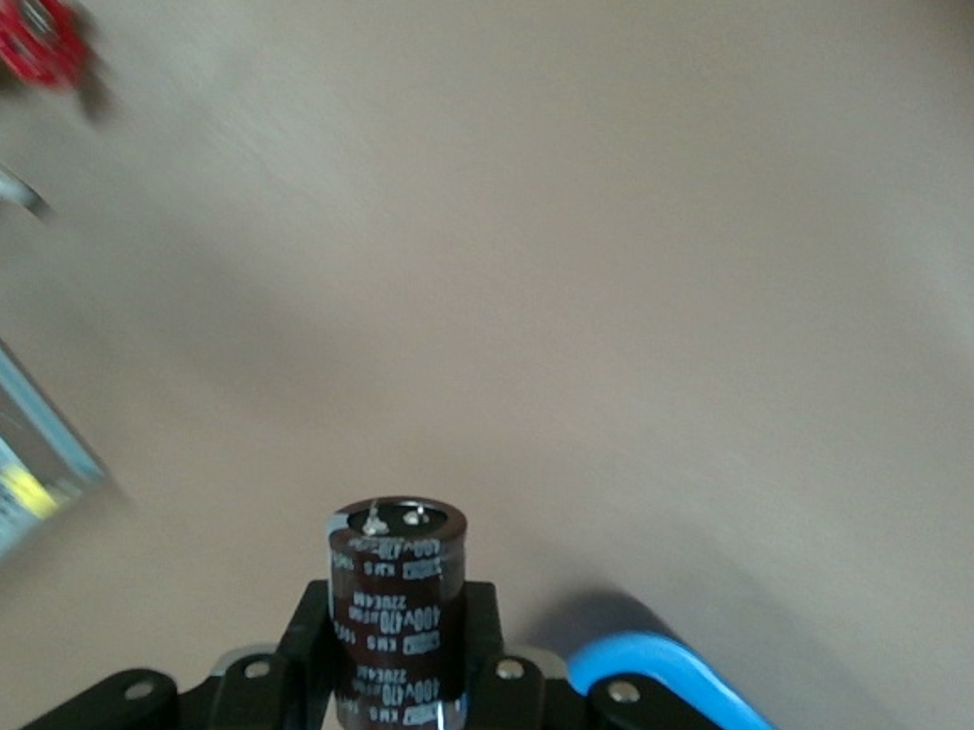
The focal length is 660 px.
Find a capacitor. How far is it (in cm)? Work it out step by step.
Location: (395, 617)
Endpoints: (332, 622), (462, 622)
Size in the image = 462 - 332 = 130 px
Real size ≈ 2.8 cm
Depth = focal length * real size / size in the image = 660 * 2.8 / 130 = 14.2 cm
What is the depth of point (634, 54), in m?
0.288
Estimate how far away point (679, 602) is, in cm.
31.6
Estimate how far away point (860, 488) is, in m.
0.308
